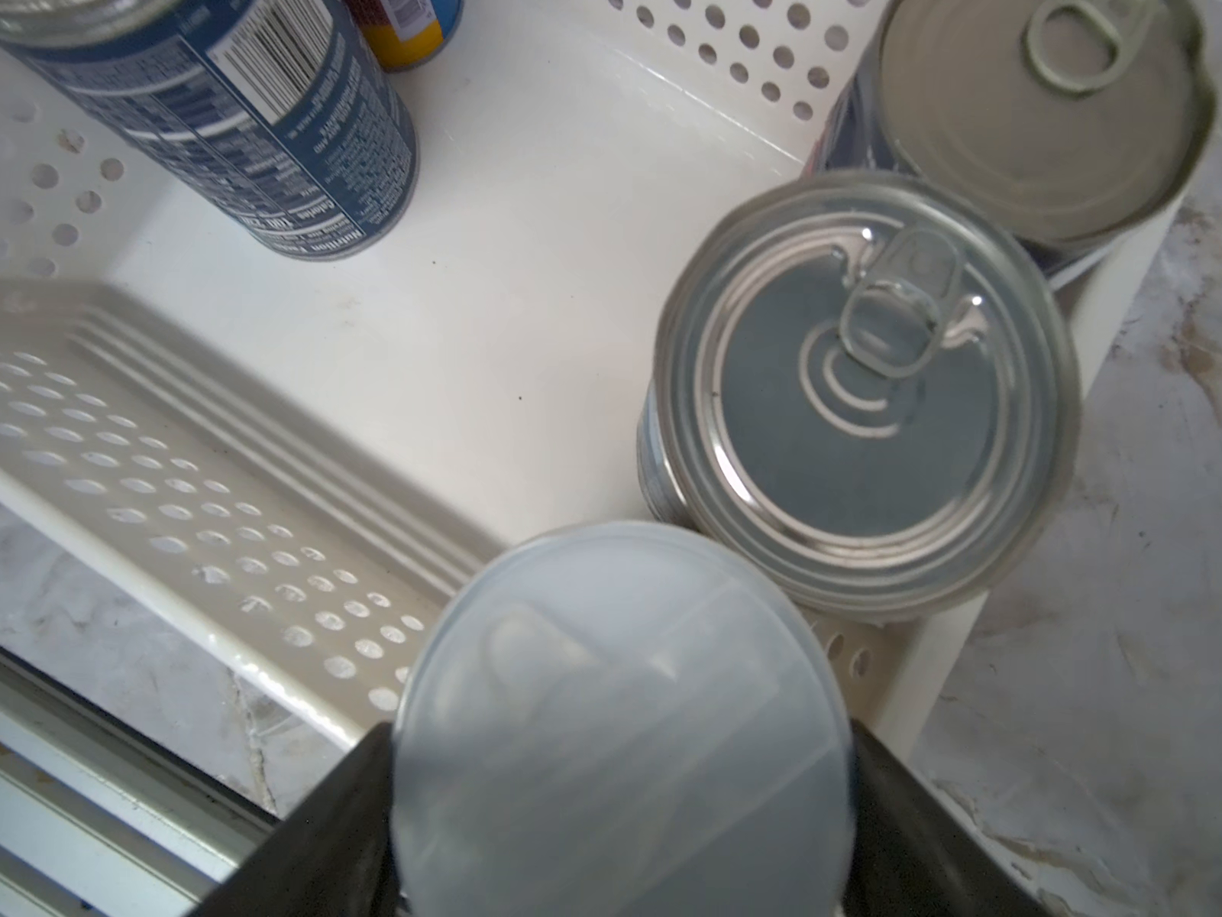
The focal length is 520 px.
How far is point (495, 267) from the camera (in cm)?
22.0
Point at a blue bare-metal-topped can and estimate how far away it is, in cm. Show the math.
Location: (858, 431)
Edge pixels: (679, 278), (1050, 508)
Size in the image = √((1050 - 679)² + (508 - 278)²) = 437 px
Real size ≈ 8.5 cm
Depth = focal length · real size / size in the image = 520 · 8.5 / 437 = 10.1 cm
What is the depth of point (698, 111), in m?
0.225
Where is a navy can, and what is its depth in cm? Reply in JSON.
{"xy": [247, 90], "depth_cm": 14.0}
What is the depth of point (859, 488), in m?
0.105
